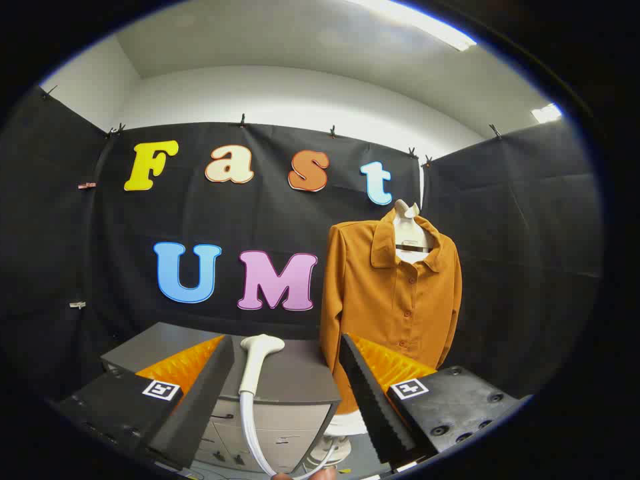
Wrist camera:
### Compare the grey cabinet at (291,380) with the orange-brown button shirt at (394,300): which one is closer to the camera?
grey cabinet

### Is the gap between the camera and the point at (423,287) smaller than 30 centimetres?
no

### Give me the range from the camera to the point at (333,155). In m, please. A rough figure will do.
1.11

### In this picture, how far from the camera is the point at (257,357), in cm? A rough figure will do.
42

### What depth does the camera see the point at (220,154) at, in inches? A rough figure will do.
36

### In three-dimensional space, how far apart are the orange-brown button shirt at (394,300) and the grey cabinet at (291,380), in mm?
325

